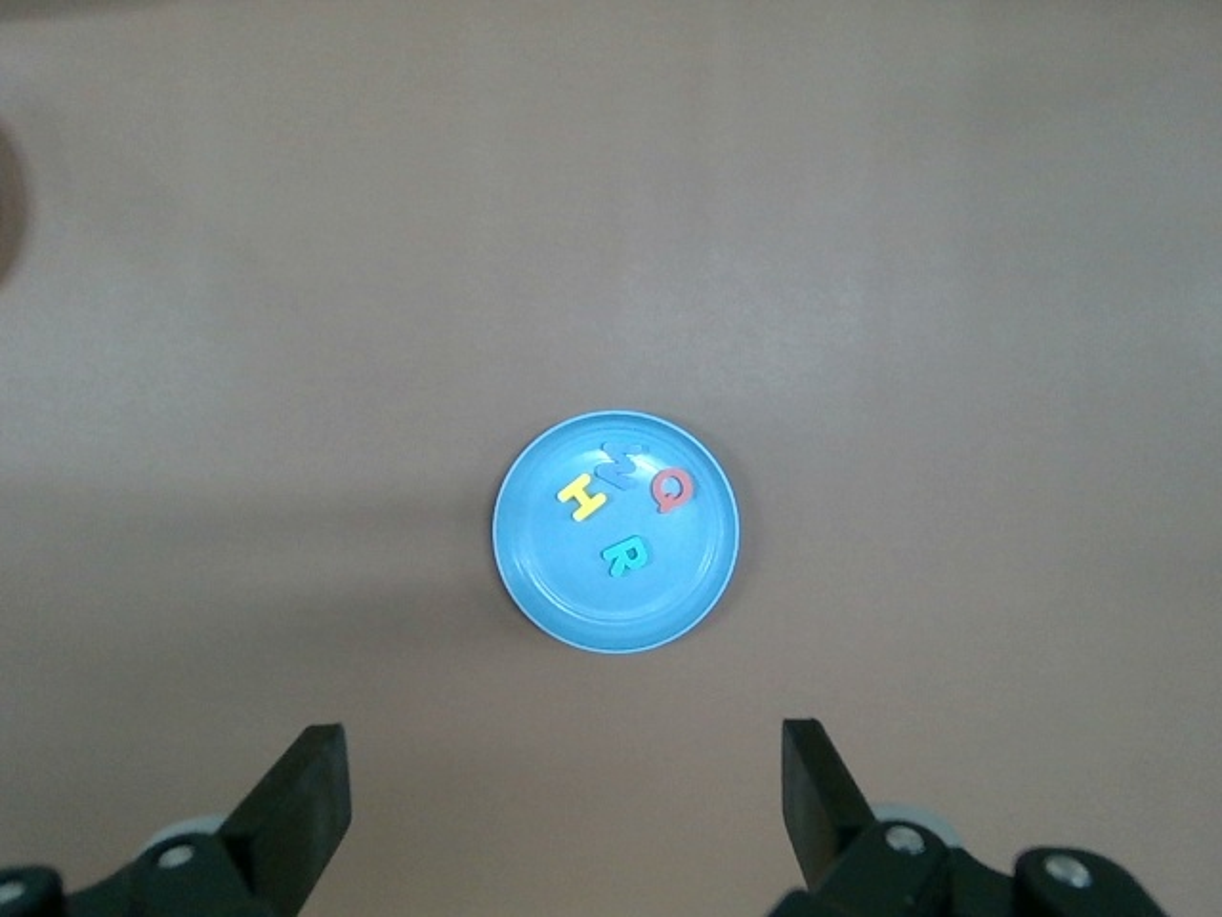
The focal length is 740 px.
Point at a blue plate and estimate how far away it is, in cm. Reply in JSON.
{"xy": [617, 514], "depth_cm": 61.3}
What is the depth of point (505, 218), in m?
0.601
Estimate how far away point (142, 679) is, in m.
0.630
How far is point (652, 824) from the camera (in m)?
0.636
